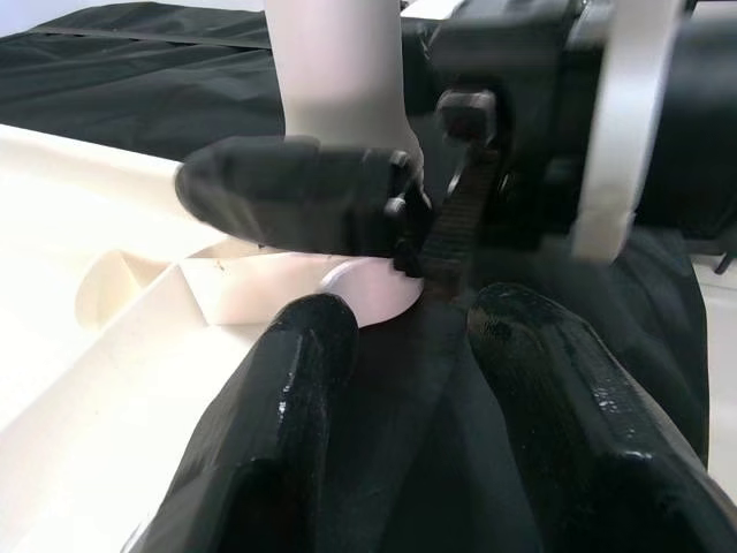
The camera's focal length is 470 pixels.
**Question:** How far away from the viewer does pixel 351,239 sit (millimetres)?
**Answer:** 93 millimetres.

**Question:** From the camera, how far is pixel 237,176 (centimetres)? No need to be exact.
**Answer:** Maybe 10 centimetres.

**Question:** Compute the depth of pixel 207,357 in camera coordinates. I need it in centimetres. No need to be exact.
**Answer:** It's roughly 16 centimetres from the lens.

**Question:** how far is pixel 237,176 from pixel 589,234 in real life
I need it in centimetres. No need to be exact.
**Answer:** They're about 7 centimetres apart.

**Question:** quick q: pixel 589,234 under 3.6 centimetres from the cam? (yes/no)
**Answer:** no

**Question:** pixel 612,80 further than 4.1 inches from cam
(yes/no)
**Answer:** no

